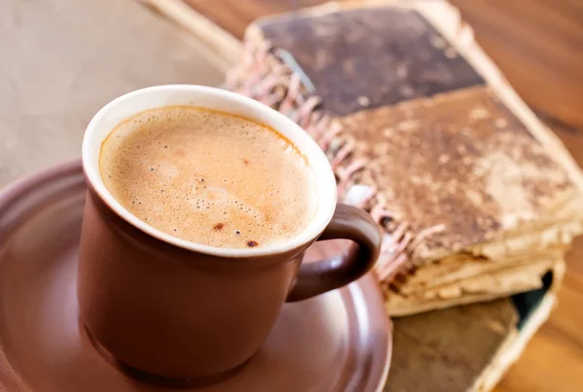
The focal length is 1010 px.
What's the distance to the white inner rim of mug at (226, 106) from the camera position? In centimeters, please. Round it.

34 cm

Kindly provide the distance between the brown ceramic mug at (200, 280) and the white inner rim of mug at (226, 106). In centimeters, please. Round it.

7 cm

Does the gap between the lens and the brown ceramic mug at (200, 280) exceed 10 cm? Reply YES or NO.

YES

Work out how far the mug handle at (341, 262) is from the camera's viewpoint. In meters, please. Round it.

0.34 m

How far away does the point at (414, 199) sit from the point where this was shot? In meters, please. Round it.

0.41 m

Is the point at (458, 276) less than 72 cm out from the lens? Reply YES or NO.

YES

